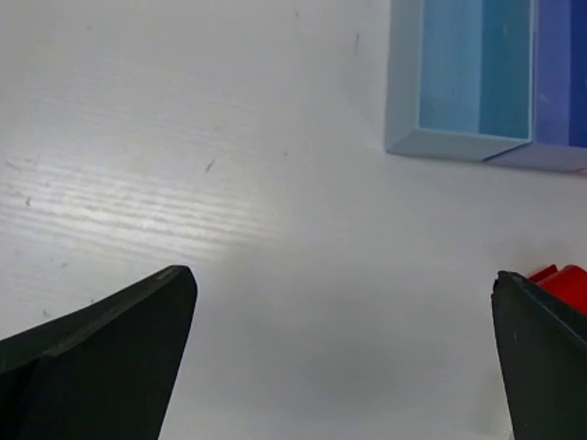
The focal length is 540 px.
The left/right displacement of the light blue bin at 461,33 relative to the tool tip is 7.9 centimeters to the right.
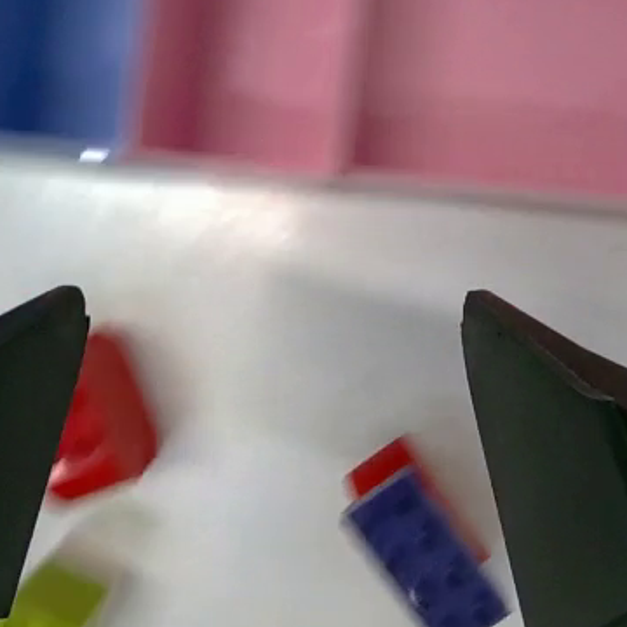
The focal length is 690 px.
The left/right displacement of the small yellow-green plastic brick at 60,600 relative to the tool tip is 9.3 centimeters to the left.
